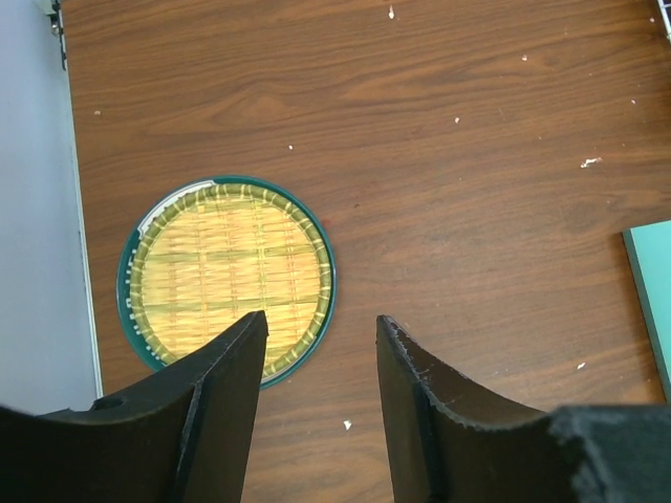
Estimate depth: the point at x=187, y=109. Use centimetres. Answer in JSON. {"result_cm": 42.0}
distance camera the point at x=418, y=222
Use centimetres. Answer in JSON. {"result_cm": 40.9}
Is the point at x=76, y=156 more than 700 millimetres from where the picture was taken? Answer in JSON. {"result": false}
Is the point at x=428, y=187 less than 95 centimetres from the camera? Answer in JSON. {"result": true}
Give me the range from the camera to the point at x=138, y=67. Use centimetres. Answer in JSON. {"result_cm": 42.4}
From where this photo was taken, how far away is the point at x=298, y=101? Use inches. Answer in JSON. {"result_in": 16.6}
